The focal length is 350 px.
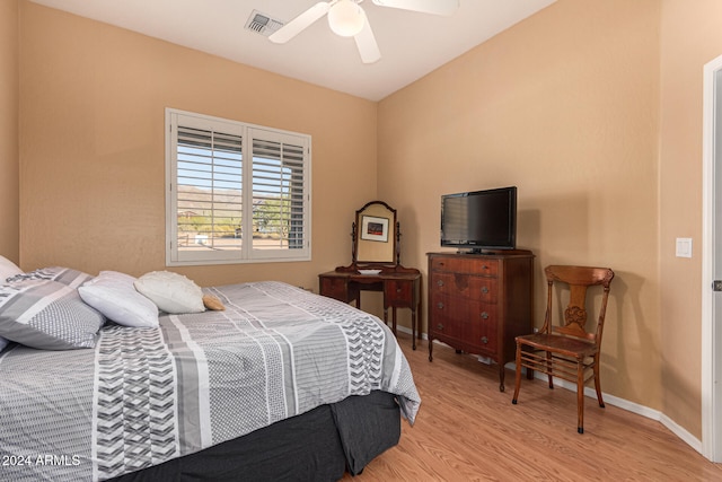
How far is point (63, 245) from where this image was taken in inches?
116

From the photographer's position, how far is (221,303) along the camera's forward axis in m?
2.30

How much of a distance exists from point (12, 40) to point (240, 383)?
324cm

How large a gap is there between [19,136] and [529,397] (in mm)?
4476

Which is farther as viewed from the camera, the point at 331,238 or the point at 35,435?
the point at 331,238

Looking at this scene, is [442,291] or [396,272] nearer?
[442,291]

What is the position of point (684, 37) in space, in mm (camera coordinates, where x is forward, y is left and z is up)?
(2035, -1900, 1194)

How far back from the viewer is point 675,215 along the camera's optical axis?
2107mm

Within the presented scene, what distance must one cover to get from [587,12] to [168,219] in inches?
155

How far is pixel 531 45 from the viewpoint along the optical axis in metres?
2.97

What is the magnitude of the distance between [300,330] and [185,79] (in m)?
3.08

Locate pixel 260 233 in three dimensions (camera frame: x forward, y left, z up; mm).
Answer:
(3871, 1129, 88)

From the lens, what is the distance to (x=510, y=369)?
122 inches

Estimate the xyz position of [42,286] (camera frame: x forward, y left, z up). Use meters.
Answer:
(1.52, 1.40, -0.20)

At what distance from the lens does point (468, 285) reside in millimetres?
2939

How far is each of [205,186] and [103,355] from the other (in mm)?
2482

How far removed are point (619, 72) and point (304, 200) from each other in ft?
10.3

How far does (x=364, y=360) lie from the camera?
5.66ft

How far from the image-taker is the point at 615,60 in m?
2.44

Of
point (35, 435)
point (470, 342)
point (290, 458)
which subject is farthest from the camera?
point (470, 342)

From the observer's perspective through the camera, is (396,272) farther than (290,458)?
Yes

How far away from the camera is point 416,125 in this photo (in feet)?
13.7

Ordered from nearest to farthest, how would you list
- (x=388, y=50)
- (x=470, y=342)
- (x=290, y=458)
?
1. (x=290, y=458)
2. (x=470, y=342)
3. (x=388, y=50)
